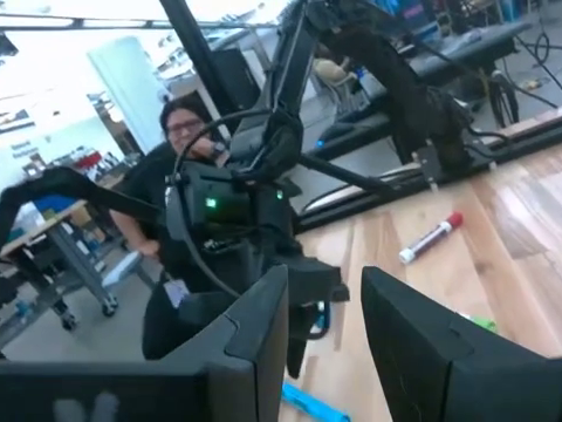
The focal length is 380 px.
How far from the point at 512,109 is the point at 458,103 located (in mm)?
978

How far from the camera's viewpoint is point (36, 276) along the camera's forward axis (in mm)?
3487

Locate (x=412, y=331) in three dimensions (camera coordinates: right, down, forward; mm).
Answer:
(25, 23, 71)

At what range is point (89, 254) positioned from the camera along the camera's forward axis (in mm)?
3774

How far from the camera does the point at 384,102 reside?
45.85 inches

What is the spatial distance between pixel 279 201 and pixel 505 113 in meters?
1.44

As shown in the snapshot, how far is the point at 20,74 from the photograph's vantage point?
4.29 m

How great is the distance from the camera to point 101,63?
3775mm

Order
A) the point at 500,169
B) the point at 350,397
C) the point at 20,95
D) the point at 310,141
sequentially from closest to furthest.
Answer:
the point at 350,397, the point at 500,169, the point at 310,141, the point at 20,95

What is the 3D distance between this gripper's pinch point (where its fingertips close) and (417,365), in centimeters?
4.2

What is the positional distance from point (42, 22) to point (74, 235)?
75.28 inches

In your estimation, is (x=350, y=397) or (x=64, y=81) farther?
(x=64, y=81)

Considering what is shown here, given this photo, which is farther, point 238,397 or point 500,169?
point 500,169

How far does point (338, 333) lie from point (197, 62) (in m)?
0.55

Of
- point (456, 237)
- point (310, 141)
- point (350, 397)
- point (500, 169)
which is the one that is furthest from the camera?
point (310, 141)

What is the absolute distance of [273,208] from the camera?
0.42 meters

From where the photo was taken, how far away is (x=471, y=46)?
1052 mm

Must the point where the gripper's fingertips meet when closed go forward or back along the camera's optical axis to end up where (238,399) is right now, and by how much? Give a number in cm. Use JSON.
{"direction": "back", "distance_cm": 6.0}

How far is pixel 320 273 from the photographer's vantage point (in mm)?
375

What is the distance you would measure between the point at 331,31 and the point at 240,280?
351 millimetres

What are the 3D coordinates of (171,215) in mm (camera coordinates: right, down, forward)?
(-106, 4, 370)

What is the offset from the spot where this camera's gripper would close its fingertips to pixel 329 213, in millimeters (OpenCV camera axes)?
(92, -13, 706)

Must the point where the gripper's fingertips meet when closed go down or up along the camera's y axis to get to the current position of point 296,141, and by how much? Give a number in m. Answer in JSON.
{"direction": "up", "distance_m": 0.098}

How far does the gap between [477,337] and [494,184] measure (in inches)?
26.00

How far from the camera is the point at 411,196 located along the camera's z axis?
0.74 m

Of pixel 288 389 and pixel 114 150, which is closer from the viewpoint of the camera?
pixel 288 389

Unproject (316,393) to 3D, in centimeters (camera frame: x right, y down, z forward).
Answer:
(4.0, 20.2, 41.8)
